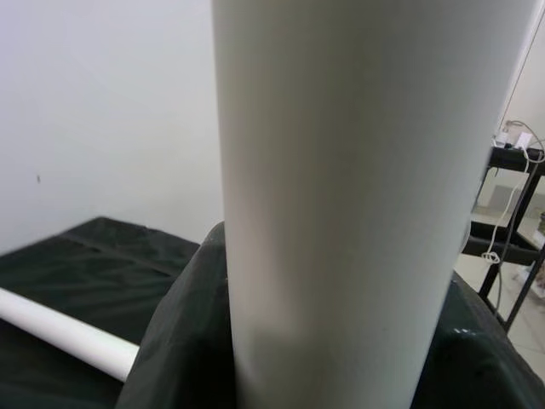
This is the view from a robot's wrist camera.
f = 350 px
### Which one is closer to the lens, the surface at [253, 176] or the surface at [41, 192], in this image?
The surface at [253, 176].

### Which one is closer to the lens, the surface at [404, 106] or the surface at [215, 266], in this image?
The surface at [404, 106].

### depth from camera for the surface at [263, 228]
2.3 inches.

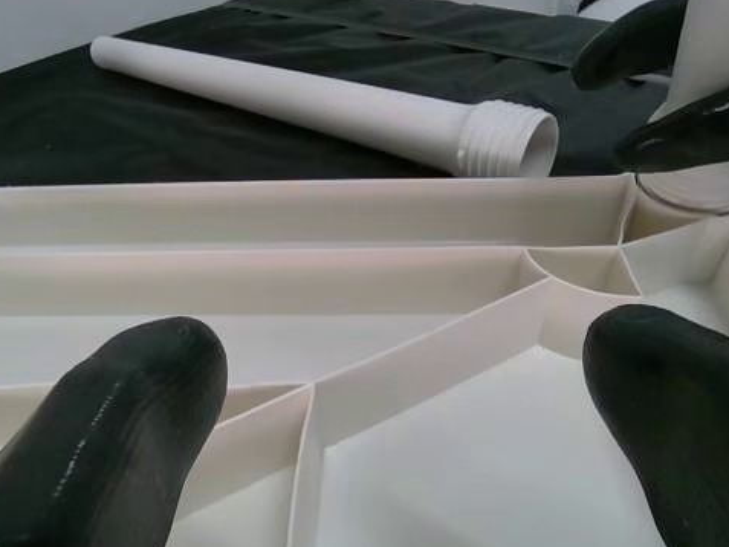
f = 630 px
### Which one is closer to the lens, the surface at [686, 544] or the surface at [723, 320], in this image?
The surface at [686, 544].

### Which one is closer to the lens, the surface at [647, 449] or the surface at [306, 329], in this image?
The surface at [647, 449].

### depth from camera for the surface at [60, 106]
15.7 inches.

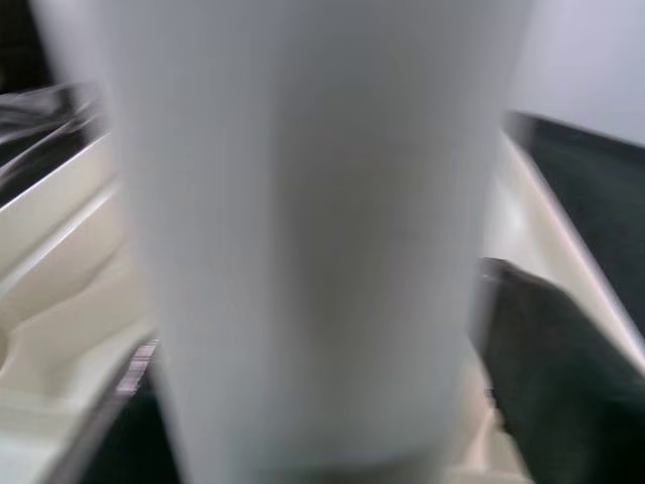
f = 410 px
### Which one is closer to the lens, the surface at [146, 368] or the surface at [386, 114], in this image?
The surface at [386, 114].

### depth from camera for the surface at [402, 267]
1.9 inches.

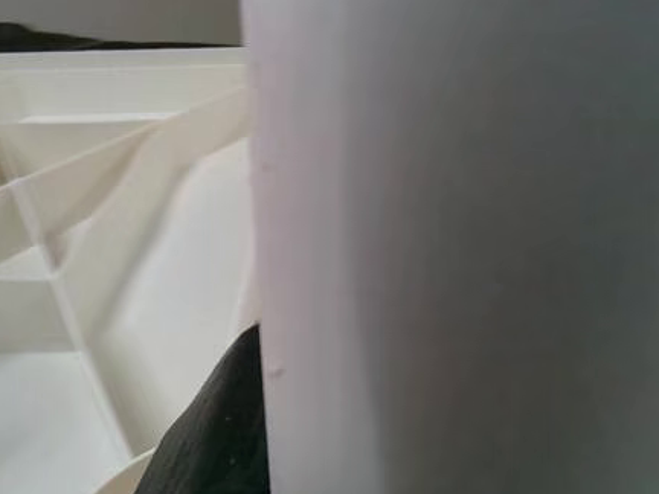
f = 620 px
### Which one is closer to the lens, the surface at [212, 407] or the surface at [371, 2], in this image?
The surface at [371, 2].

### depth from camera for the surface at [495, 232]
1.9 inches.

